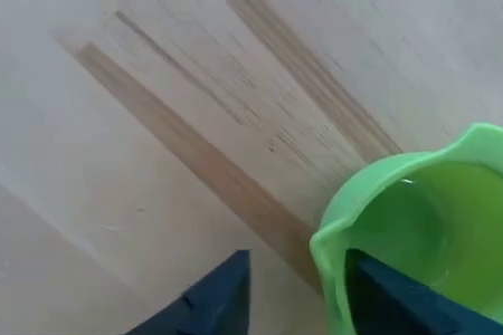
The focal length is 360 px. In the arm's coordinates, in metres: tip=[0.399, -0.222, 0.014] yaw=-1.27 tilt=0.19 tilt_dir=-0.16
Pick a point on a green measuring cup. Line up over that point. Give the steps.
Green measuring cup: at (442, 211)
Where the gripper would land: (293, 243)
Gap right in the picture ≈ 0.051 m
Gap up in the picture ≈ 0.012 m
Picture right, in the arm's axes = (cos(yaw), sin(yaw)) = (cos(-1.27), sin(-1.27)) = (0.296, -0.955)
Picture up, in the arm's axes = (-sin(yaw), cos(yaw)) = (0.955, 0.296)
Move = gap right × picture right + gap up × picture up = 0.051 × (0.296, -0.955) + 0.012 × (0.955, 0.296) = (0.027, -0.045) m
New position = tip + move = (0.399, -0.222) + (0.027, -0.045) = (0.426, -0.267) m
Distance to move = √(0.027² + (-0.045)²) = 0.052 m
Lined up already (within 0.02 m)? 0.052 ≥ 0.02, so no
